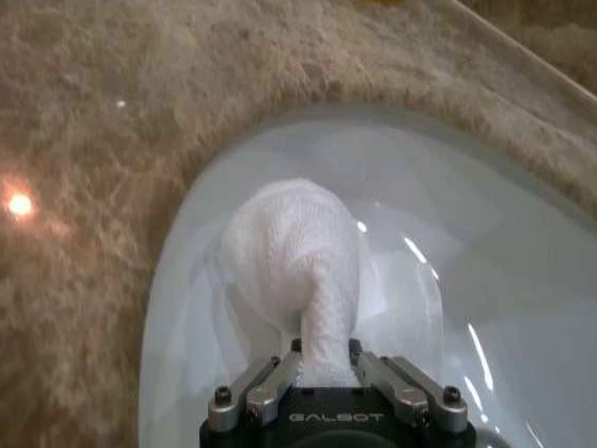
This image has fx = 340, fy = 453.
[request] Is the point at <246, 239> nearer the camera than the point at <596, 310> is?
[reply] yes
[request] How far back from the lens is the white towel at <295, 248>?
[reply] 196 millimetres
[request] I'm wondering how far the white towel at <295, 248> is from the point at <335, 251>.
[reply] 23 millimetres
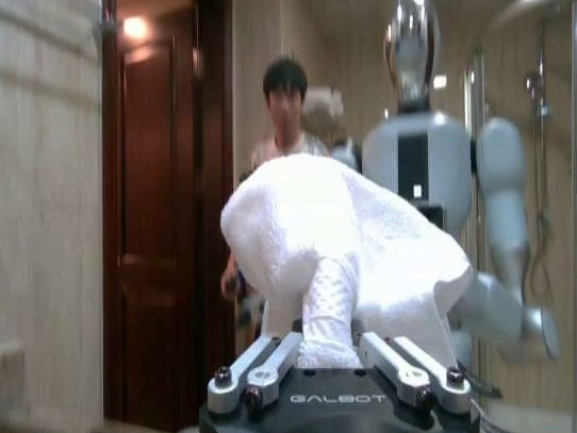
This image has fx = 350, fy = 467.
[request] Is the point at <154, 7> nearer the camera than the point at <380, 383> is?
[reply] no
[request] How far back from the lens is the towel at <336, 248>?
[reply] 187 millimetres
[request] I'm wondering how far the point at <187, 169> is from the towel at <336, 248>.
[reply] 1882 millimetres
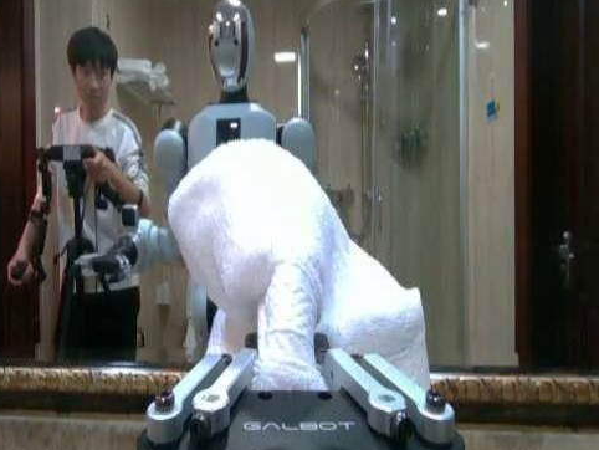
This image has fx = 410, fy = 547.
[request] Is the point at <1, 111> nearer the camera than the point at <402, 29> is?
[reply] yes
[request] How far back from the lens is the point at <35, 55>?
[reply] 1892 millimetres
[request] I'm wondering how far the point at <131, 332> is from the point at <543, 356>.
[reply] 1680 millimetres
